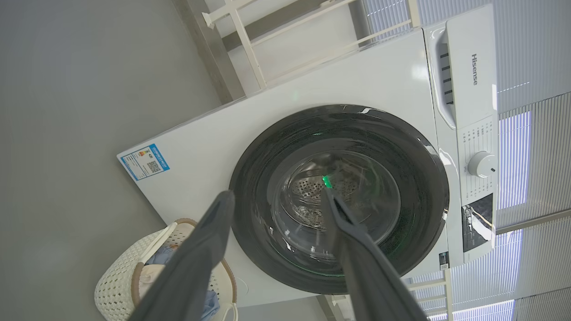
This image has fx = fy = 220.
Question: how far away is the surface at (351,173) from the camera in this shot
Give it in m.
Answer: about 0.488 m

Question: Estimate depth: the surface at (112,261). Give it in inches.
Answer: about 17.3 in

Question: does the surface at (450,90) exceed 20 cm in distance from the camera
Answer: yes

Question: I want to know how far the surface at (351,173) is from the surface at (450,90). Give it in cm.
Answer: about 22.9 cm

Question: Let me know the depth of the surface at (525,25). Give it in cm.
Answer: about 97.2 cm

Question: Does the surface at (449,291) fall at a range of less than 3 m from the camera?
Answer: yes

